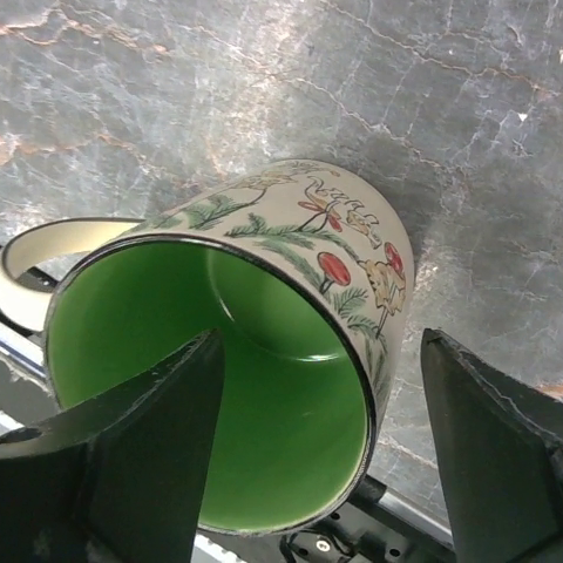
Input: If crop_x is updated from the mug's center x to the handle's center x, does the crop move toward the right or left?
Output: left
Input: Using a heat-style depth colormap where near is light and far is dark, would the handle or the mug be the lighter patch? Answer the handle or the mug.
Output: the mug
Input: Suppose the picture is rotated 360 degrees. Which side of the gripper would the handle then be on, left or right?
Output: left
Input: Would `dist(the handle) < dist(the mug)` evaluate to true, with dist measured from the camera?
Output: no
